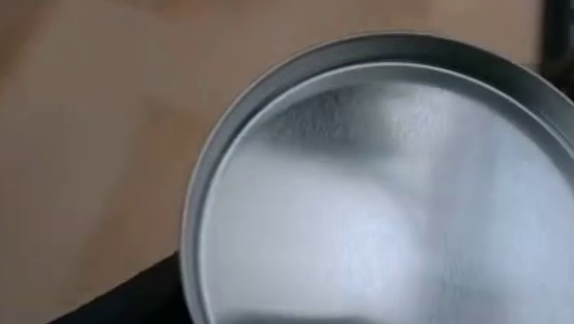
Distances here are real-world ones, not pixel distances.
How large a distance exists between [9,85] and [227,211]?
0.136 meters

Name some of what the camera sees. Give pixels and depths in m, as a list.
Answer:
- can (420, 235): 0.078 m

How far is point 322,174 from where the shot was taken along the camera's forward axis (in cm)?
8.1

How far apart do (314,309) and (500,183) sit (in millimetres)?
38

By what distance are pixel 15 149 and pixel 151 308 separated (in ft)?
0.406

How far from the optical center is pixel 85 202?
0.553ft

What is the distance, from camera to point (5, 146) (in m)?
0.170

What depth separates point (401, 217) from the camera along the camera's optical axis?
7.9cm

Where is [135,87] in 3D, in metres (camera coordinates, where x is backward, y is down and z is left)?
(-0.188, -0.027, 0.055)

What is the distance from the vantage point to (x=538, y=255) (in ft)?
0.249

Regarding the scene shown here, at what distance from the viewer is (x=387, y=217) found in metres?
0.079

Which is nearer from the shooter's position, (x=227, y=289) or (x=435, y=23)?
(x=227, y=289)

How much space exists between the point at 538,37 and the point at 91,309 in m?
0.252

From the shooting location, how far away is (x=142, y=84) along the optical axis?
189 millimetres

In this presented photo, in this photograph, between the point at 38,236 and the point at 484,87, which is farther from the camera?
the point at 38,236

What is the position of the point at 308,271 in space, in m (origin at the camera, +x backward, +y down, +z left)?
(-0.075, 0.017, -0.004)

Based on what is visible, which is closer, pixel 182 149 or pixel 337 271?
pixel 337 271

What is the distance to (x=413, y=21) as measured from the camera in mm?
230
